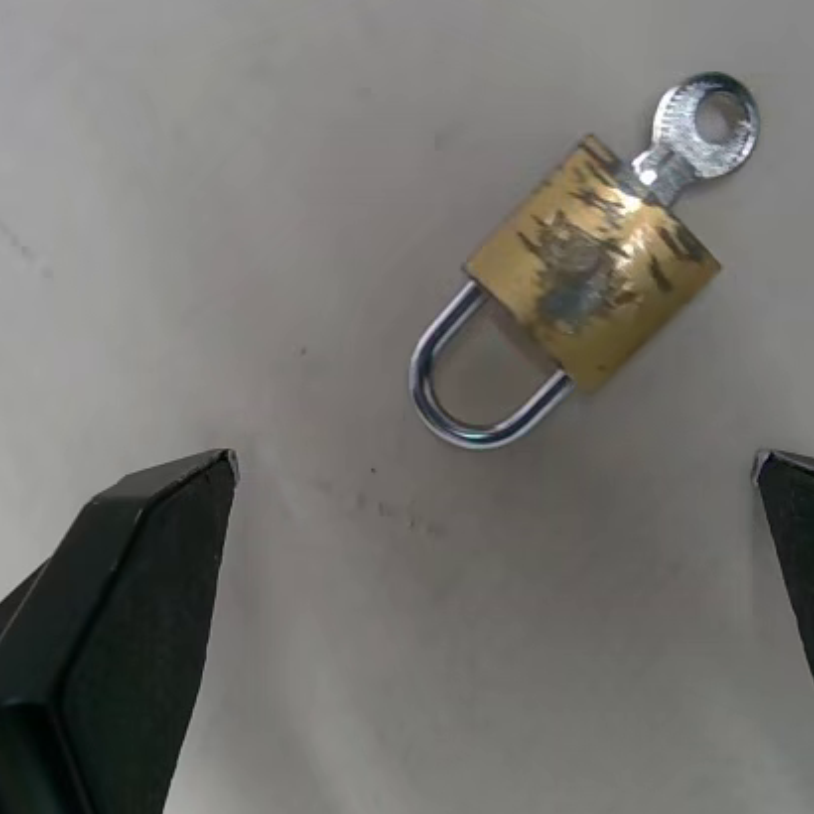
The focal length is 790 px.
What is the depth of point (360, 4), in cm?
9.7
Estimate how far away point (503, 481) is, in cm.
10.8
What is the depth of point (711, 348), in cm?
10.4
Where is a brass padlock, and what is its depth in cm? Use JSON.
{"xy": [590, 267], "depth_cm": 9.5}
